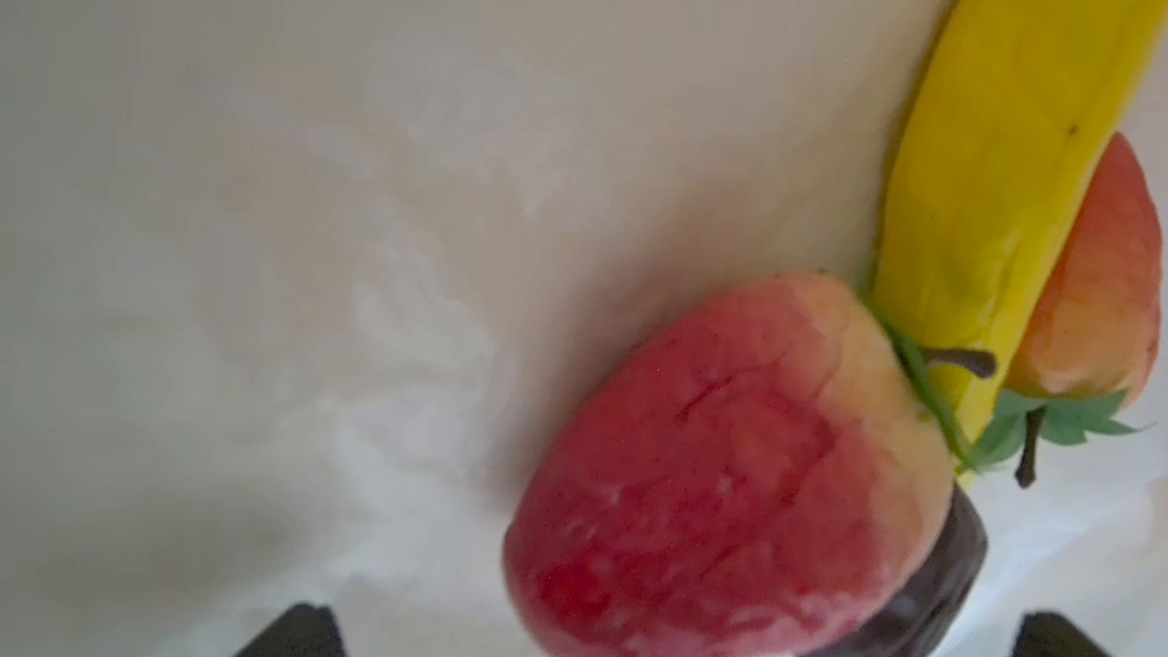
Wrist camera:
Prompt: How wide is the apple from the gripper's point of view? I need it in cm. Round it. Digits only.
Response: 6

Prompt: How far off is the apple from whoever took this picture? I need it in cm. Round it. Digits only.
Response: 10

